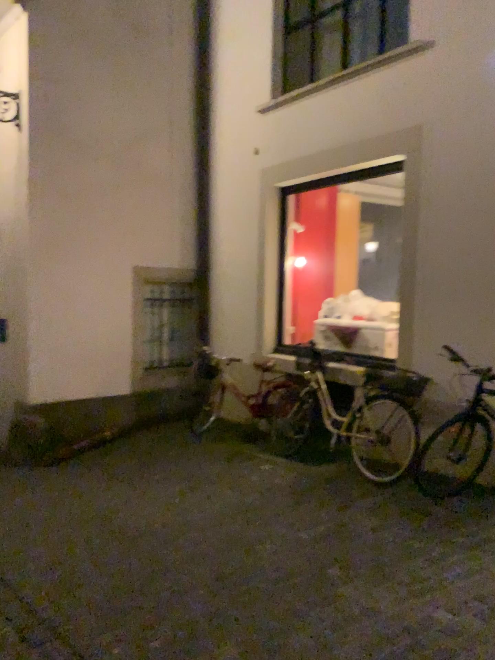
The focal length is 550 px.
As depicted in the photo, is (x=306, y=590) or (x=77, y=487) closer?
(x=306, y=590)

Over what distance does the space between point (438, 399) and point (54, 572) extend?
3.03 m

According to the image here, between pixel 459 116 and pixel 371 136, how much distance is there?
821 millimetres

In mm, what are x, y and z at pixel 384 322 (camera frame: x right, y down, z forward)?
(1233, -4, 4953)

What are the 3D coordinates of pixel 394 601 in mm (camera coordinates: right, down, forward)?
(721, 1354, 2693)

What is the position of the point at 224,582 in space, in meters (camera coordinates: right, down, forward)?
(-0.12, 1.39, 2.96)

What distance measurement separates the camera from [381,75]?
15.7 ft

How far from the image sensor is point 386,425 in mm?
4637

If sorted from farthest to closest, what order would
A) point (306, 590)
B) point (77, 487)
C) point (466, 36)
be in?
point (77, 487), point (466, 36), point (306, 590)

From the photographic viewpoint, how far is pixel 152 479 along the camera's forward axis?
16.2 ft

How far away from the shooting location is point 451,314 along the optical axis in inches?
171

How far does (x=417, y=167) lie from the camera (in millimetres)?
4555

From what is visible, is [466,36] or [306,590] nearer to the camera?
[306,590]

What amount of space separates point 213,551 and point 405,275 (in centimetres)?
272

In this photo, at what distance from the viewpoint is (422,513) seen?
12.3 ft

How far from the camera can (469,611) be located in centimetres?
257

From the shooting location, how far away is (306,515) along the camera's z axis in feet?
12.7

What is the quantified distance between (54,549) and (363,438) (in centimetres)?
259

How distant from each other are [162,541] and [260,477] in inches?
54.6

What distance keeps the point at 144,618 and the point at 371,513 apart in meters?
1.80

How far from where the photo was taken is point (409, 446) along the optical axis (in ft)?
15.2

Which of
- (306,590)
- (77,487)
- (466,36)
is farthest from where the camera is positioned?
(77,487)
